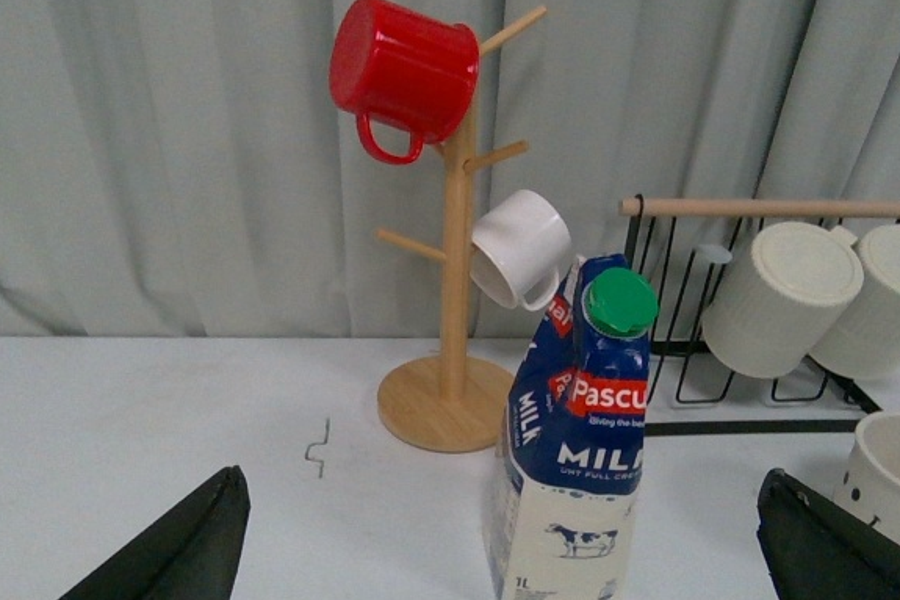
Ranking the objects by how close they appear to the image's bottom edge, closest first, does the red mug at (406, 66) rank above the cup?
no
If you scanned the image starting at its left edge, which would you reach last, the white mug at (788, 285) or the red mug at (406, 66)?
the white mug
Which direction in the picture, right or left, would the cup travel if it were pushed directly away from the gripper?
right
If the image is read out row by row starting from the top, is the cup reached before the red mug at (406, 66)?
no
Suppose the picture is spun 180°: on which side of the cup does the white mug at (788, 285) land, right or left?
left
